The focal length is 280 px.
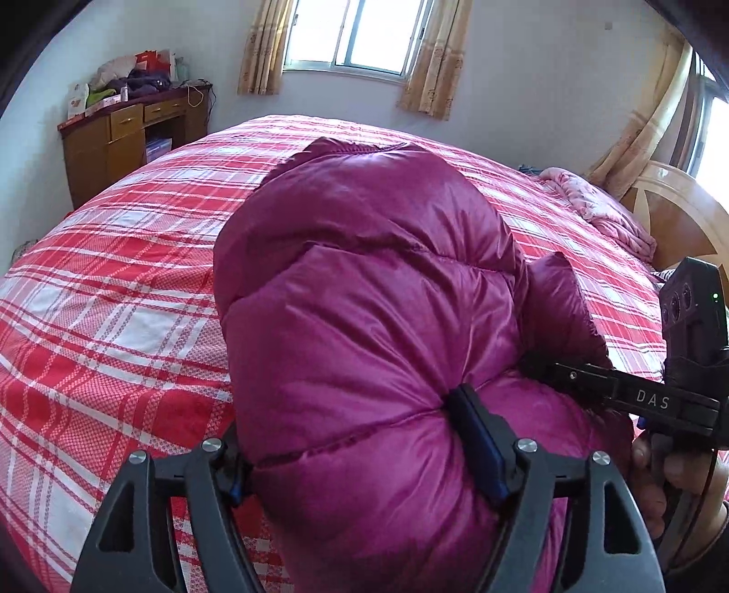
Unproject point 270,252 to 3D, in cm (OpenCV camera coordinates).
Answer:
(-3.5, -2.2, 9.7)

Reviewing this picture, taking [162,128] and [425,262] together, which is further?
[162,128]

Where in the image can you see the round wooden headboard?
[679,218]

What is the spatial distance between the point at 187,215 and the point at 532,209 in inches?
27.81

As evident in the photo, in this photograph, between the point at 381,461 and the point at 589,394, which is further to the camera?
the point at 589,394

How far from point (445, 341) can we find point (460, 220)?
2.21 inches

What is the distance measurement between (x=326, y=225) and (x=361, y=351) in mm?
45

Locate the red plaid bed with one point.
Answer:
[113,296]

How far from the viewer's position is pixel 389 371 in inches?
3.37

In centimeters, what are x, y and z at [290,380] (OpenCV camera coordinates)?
(-2.2, 1.9, 7.6)

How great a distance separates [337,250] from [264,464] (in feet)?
0.236

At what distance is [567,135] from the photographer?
140.1 cm

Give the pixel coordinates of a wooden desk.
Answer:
[132, 133]

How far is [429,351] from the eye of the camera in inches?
3.83

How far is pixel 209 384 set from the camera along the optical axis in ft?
0.465

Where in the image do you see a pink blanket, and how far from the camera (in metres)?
(598, 206), 0.739 metres

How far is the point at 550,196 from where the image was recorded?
808 millimetres

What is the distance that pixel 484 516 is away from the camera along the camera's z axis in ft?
0.205

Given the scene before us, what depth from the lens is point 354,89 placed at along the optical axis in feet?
4.820

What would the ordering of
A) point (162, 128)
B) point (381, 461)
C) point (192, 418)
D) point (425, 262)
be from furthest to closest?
point (162, 128) → point (192, 418) → point (425, 262) → point (381, 461)

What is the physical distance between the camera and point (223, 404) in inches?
5.34
